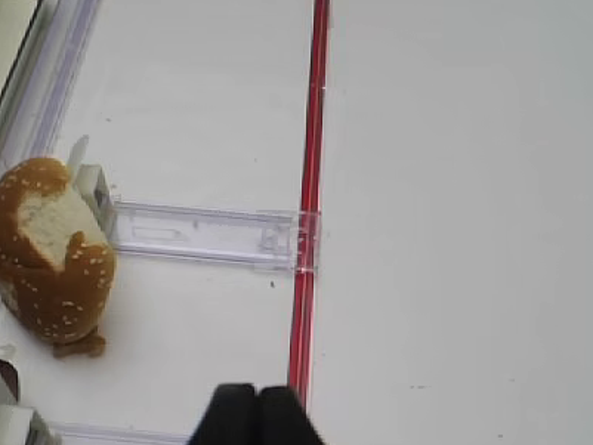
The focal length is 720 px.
Find the depth of point x=226, y=127.
=> Approximately 0.452 m.
What's the as-the-crow-flies distance from point x=226, y=127 to point x=142, y=62?
=> About 0.082 m apart.
Distance from point x=126, y=56 to point x=525, y=263?
=> Around 0.286 m, point to point.
Estimate, in the real 3D scene, the distance from point x=278, y=253 to point x=68, y=262.
=> Close to 0.124 m.
Report the depth difference of point x=142, y=62 with respect to point x=68, y=262.
=> 0.165 m.
